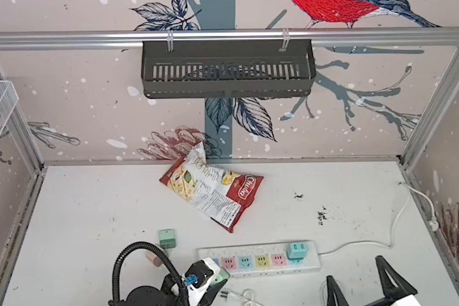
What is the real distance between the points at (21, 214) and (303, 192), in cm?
85.1
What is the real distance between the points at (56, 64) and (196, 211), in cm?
54.2
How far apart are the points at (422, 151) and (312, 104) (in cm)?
38.6
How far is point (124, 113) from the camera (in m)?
1.14
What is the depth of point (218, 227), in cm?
107.6
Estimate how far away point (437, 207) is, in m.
1.13
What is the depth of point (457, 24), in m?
0.94
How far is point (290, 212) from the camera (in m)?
1.11
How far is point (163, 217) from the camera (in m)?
1.10
